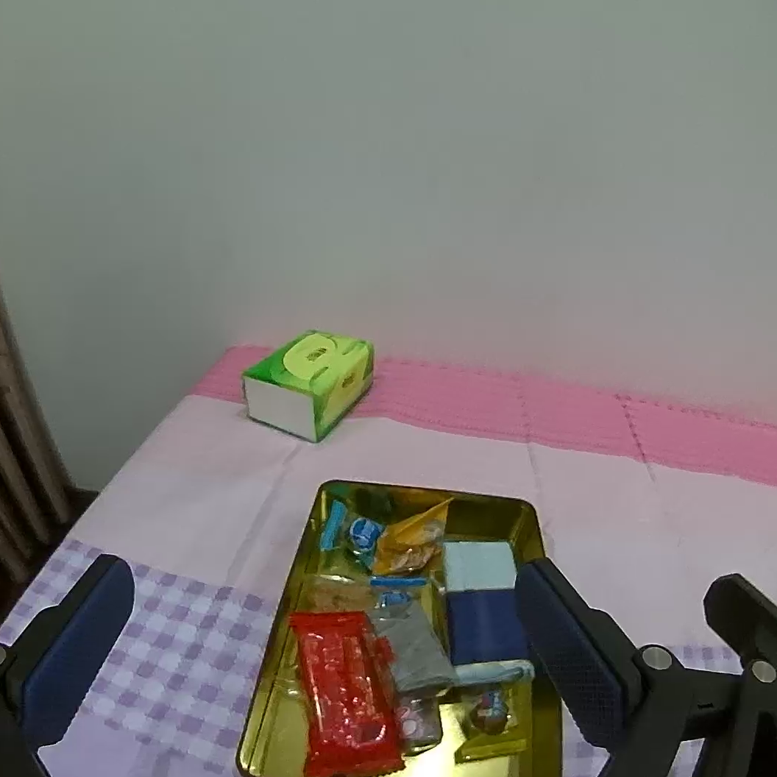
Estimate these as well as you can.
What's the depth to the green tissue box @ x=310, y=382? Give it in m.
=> I'd say 0.458 metres.
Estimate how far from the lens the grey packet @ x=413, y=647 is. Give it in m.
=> Maybe 0.232 metres.
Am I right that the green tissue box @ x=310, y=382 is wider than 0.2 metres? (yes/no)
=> No
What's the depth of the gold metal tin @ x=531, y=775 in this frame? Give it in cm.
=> That's 19.5 centimetres.
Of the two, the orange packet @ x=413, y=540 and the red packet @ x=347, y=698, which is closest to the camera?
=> Looks like the red packet.
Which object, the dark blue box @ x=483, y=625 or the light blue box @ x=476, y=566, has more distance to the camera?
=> The light blue box sits farther back.
